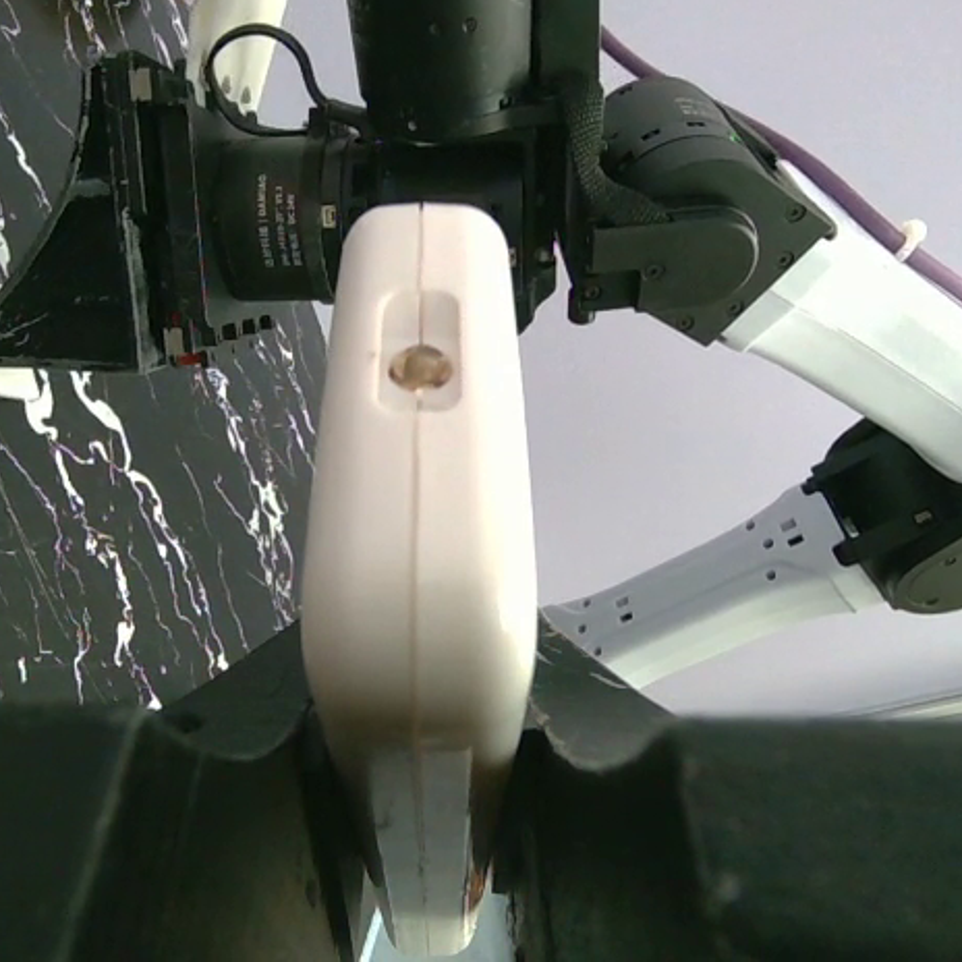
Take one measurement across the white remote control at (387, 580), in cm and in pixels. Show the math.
Physical size ≈ 1.7 cm
Opposite edges: (303, 580), (535, 580)
Apparent size = 535 − 303 = 232 px
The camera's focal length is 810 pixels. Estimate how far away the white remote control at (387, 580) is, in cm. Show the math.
Depth = focal length × physical size ÷ apparent size = 810 × 1.7 ÷ 232 = 5.9 cm
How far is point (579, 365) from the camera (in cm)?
79.2
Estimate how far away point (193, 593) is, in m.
0.415
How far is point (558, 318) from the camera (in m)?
0.787
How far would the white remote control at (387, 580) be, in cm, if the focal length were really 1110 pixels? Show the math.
Depth = focal length × physical size ÷ apparent size = 1110 × 1.7 ÷ 232 = 8.1 cm
